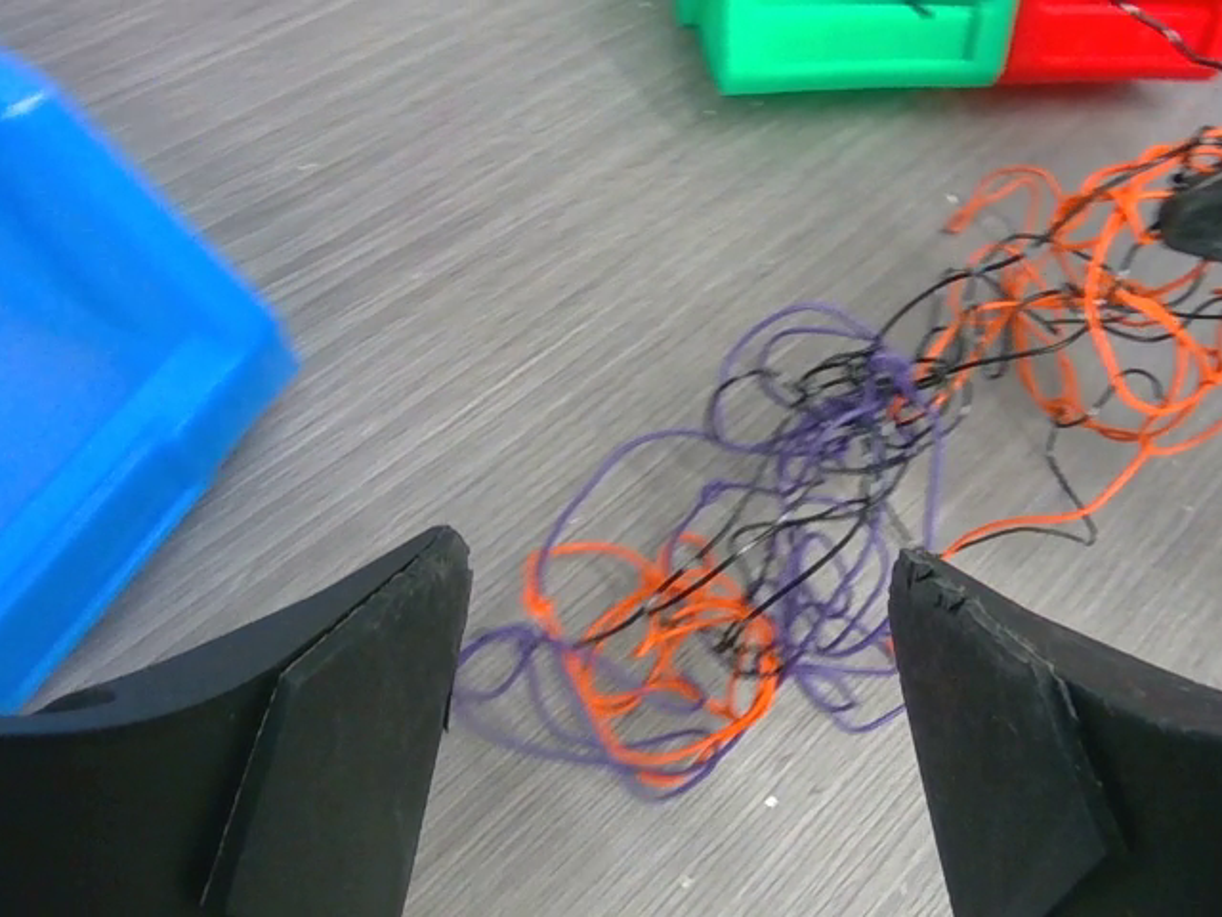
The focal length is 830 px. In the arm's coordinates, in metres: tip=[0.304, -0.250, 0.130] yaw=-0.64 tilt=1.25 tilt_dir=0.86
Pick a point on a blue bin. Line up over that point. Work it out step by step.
Blue bin: at (90, 362)
Going straight down, the gripper lands at: (607, 653)
Error right in the picture ≈ -0.161 m
Error up in the picture ≈ 0.082 m
Picture right, in the arm's axes = (cos(yaw), sin(yaw)) = (cos(-0.64), sin(-0.64)) = (0.802, -0.597)
Picture up, in the arm's axes = (-sin(yaw), cos(yaw)) = (0.597, 0.802)
Move = error right · picture right + error up · picture up = -0.161 · (0.802, -0.597) + 0.082 · (0.597, 0.802) = (-0.080, 0.162) m
Target = tip + move = (0.304, -0.250) + (-0.080, 0.162) = (0.224, -0.088) m
Length of the move = √((-0.080)² + 0.162²) = 0.181 m
Lined up to begin with (within 0.02 m)? 0.181 ≥ 0.02, so no
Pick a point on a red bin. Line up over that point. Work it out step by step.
Red bin: at (1079, 42)
Going straight down, the gripper lands at: (607, 653)
Error right in the picture ≈ 0.182 m
Error up in the picture ≈ 0.246 m
Picture right, in the arm's axes = (cos(yaw), sin(yaw)) = (cos(-0.64), sin(-0.64)) = (0.802, -0.597)
Picture up, in the arm's axes = (-sin(yaw), cos(yaw)) = (0.597, 0.802)
Move = error right · picture right + error up · picture up = 0.182 · (0.802, -0.597) + 0.246 · (0.597, 0.802) = (0.293, 0.089) m
Target = tip + move = (0.304, -0.250) + (0.293, 0.089) = (0.597, -0.161) m
Length of the move = √(0.293² + 0.089²) = 0.306 m
Lined up to begin with (within 0.02 m)? 0.306 ≥ 0.02, so no
